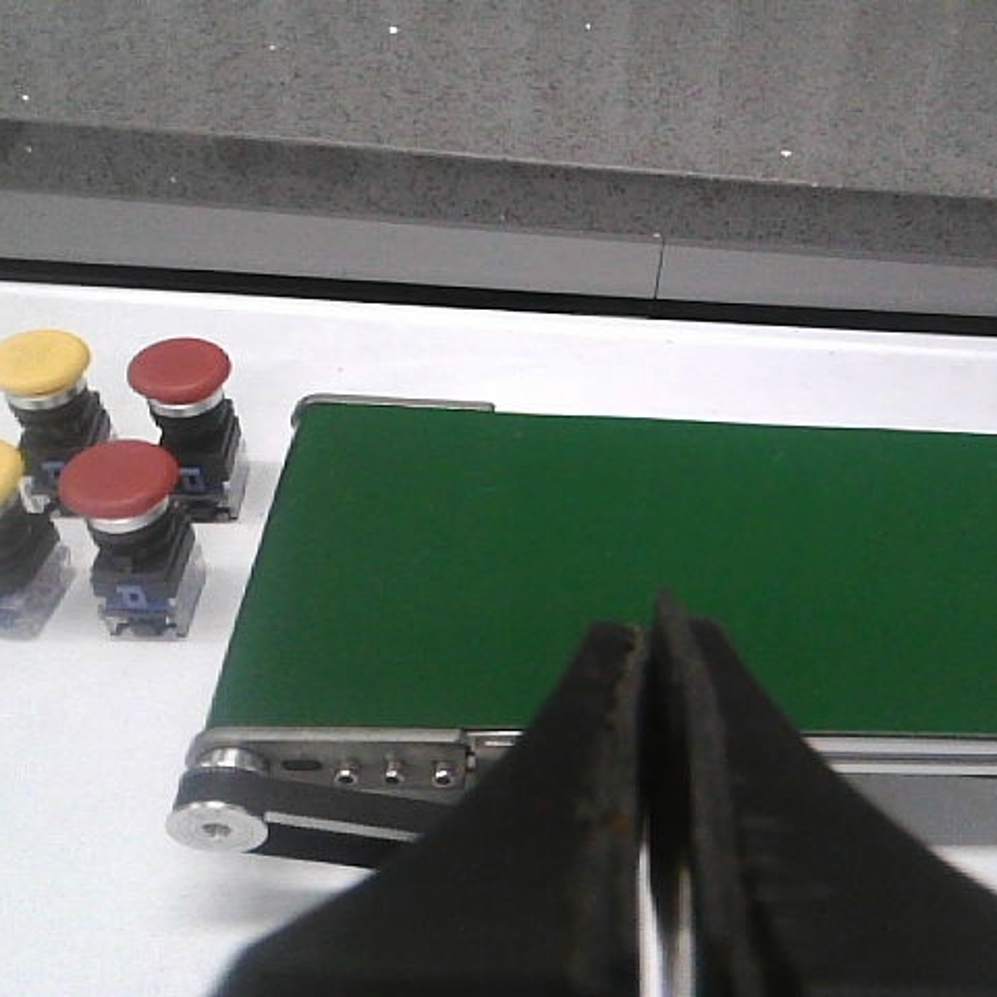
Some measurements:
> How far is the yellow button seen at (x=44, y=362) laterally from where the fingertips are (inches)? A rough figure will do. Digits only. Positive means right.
-9
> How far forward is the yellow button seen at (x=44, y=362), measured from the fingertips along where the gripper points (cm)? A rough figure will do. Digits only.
30
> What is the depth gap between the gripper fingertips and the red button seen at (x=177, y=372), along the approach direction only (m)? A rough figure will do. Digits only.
0.30
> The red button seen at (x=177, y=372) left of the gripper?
Yes
